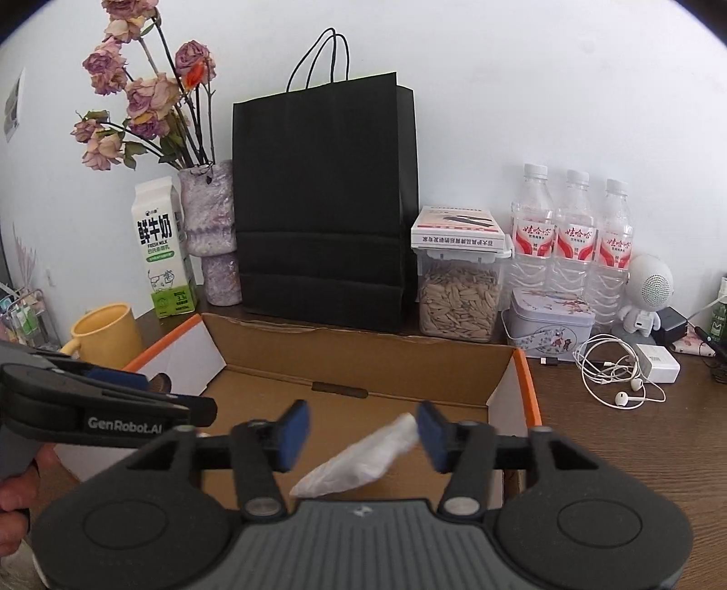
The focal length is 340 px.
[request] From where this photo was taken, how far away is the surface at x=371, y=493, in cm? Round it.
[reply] 23
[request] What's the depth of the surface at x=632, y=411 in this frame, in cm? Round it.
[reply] 27
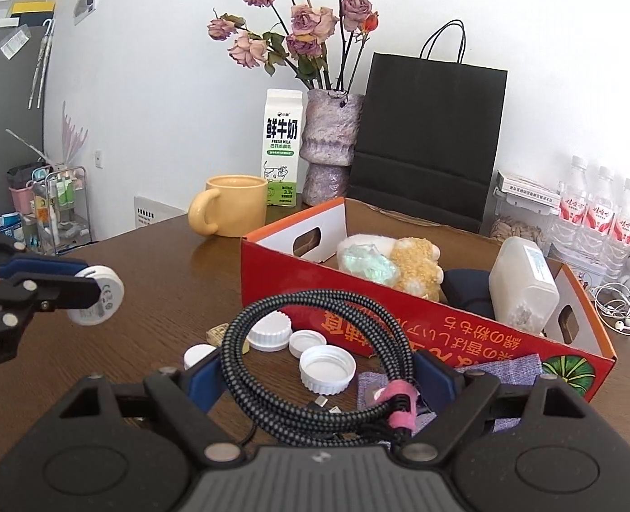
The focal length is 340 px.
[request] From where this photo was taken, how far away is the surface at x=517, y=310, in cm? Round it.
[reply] 24
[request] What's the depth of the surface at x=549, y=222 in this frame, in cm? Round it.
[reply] 45
